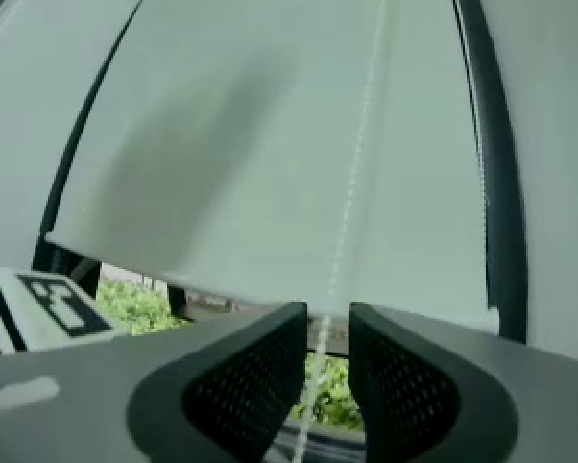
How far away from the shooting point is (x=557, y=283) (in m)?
0.16

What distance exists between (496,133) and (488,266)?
5.22 inches

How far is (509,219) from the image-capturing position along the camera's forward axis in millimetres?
219

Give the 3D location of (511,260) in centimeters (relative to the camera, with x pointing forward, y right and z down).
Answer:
(21.5, 19.3, 3.4)

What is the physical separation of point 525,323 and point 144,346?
0.27 meters

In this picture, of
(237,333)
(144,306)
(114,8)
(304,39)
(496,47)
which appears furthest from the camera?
(144,306)

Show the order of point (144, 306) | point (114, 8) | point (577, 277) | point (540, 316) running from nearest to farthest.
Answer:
1. point (577, 277)
2. point (540, 316)
3. point (114, 8)
4. point (144, 306)

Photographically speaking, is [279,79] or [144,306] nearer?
[279,79]

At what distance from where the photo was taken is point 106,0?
522 millimetres

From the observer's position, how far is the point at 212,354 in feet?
0.24

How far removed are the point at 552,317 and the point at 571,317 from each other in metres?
0.03

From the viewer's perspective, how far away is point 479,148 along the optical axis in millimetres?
234

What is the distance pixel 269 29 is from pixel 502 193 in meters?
0.36

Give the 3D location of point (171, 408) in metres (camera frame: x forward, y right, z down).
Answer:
(0.051, -0.022, 0.033)

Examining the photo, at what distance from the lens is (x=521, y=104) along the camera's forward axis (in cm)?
19.7

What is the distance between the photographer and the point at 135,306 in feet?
3.44

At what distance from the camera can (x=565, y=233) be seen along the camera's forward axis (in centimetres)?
14.5

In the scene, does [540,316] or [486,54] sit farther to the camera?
[486,54]

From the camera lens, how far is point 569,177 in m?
0.14

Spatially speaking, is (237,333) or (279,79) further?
(279,79)

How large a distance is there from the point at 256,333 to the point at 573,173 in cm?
20.1

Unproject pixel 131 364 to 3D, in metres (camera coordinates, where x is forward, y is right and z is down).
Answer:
(0.064, -0.036, 0.031)

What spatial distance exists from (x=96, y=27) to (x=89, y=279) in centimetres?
57.8
